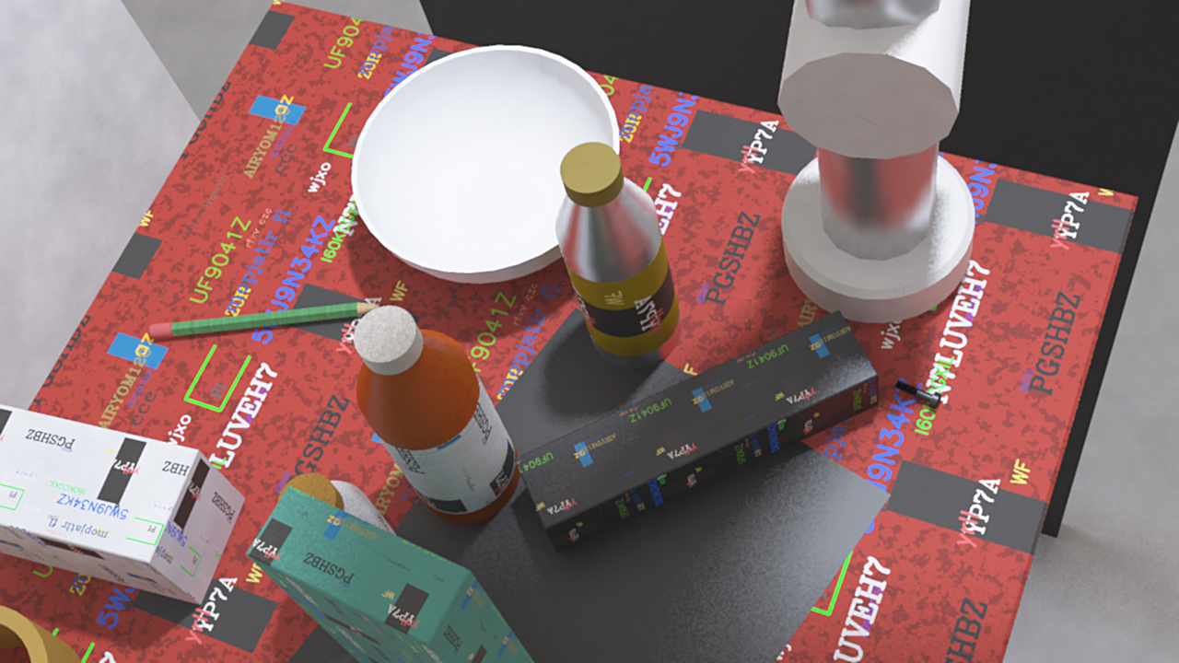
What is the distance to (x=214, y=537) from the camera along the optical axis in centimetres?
84.2

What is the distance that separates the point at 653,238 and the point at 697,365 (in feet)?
0.376

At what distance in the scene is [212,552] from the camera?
0.843 m

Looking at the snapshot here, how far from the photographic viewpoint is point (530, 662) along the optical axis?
0.751m

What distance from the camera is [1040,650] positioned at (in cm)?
167.1

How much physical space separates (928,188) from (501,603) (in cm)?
31.6

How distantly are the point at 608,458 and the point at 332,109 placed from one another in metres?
0.339

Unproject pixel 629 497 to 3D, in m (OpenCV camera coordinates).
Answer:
(0.021, 0.088, 0.799)

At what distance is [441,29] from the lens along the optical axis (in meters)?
1.293

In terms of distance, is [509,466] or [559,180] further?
[559,180]

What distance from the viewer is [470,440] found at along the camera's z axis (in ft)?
2.510

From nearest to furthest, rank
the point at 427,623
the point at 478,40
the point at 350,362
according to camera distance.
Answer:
the point at 427,623 < the point at 350,362 < the point at 478,40

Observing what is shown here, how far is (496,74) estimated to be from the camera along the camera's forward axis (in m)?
0.933

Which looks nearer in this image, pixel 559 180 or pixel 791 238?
pixel 791 238

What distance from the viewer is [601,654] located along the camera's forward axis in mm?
791

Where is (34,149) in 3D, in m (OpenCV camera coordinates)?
(-0.410, -0.134, 1.120)

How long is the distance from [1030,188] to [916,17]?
25.0 centimetres
